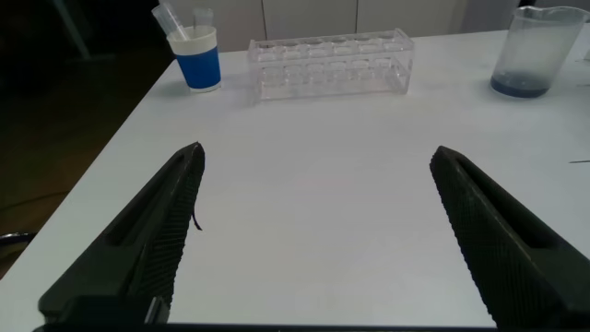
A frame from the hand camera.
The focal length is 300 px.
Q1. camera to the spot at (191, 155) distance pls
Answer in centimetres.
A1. 10 centimetres

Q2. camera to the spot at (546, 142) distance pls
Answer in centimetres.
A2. 35 centimetres

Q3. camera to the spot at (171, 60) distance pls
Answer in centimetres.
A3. 278 centimetres

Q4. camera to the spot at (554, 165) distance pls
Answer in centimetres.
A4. 32 centimetres

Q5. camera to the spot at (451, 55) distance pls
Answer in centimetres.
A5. 55 centimetres

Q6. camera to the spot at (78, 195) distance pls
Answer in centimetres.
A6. 34 centimetres

